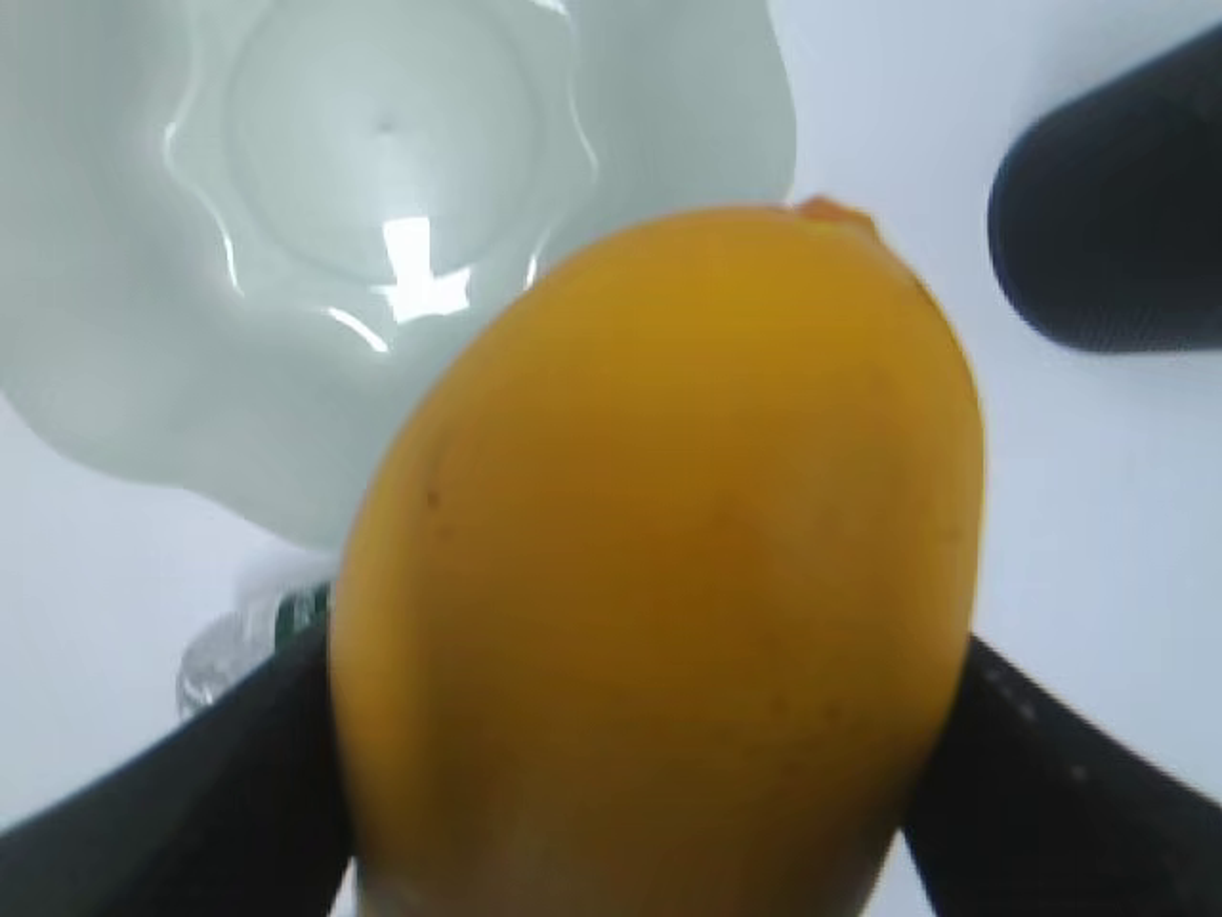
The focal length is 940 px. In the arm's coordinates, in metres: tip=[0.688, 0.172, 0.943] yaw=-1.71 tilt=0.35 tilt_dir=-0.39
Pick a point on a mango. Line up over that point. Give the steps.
Mango: at (667, 514)
Going straight down, the gripper lands at: (632, 702)
Error right in the image ≈ -0.002 m
Error up in the image ≈ 0.029 m
Image right, in the arm's axes = (cos(yaw), sin(yaw)) = (cos(-1.71), sin(-1.71)) = (-0.139, -0.990)
Image up, in the arm's axes = (-sin(yaw), cos(yaw)) = (0.990, -0.139)
Move = error right * image right + error up * image up = -0.002 * (-0.139, -0.990) + 0.029 * (0.990, -0.139) = (0.029, -0.002) m
Goal = tip + move = (0.688, 0.172) + (0.029, -0.002) = (0.717, 0.170) m
Length of the move = sqrt(0.029^2 + (-0.002)^2) = 0.029 m
Lined up already (within 0.02 m)? 0.029 >= 0.02, so no
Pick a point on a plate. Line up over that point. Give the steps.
Plate: at (382, 134)
Going straight down, the gripper lands at: (632, 702)
Error right in the image ≈ -0.056 m
Error up in the image ≈ 0.114 m
Image right, in the arm's axes = (cos(yaw), sin(yaw)) = (cos(-1.71), sin(-1.71)) = (-0.139, -0.990)
Image up, in the arm's axes = (-sin(yaw), cos(yaw)) = (0.990, -0.139)
Move = error right * image right + error up * image up = -0.056 * (-0.139, -0.990) + 0.114 * (0.990, -0.139) = (0.121, 0.040) m
Goal = tip + move = (0.688, 0.172) + (0.121, 0.040) = (0.809, 0.212) m
Length of the move = sqrt(0.121^2 + 0.040^2) = 0.127 m
Lined up already (within 0.02 m)? 0.127 >= 0.02, so no
